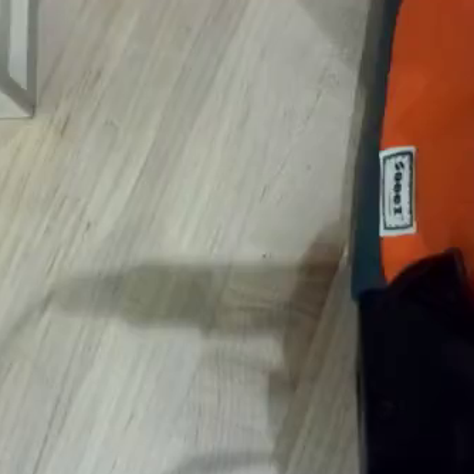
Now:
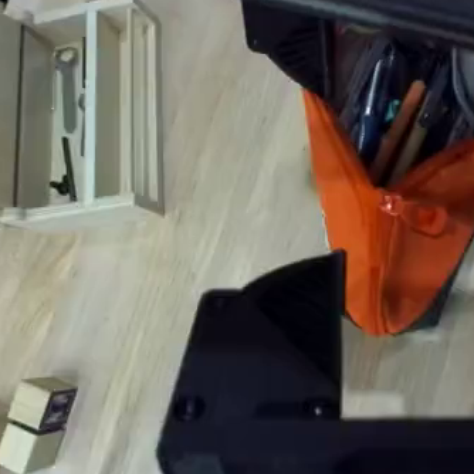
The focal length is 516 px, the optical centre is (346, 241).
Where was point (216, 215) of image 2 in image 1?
[137, 128]
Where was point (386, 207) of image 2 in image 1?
moved
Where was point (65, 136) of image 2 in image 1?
out of view
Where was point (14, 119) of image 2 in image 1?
out of view
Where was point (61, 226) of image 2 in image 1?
out of view
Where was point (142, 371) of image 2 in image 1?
out of view
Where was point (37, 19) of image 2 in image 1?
out of view
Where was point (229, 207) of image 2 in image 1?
[162, 119]
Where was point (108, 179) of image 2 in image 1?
out of view
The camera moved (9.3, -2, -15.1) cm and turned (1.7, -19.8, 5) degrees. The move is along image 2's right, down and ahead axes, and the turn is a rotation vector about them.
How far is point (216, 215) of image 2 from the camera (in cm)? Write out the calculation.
Same point in image 1: (137, 128)
Lens distortion: small
With the camera's turn undone = (137, 128) rotated by (-1.7, 19.8, -5) degrees = (319, 162)
Shift in x = 319 - 216 = 103 px
Pixels from centre = 319 - 346 = -27 px
Depth = (focal length × move right - pixels from centre × move ahead) / shift = (516 × 9.3 - (-27) × (-15.1)) / 103 = (4798.8 - 407.7) / 103 = 4391.1 / 103 = 42.6 cm
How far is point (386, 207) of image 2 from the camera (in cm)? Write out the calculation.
Same point in image 1: it moved, so can't triangulate
Estimated depth ≈ 29.7 cm
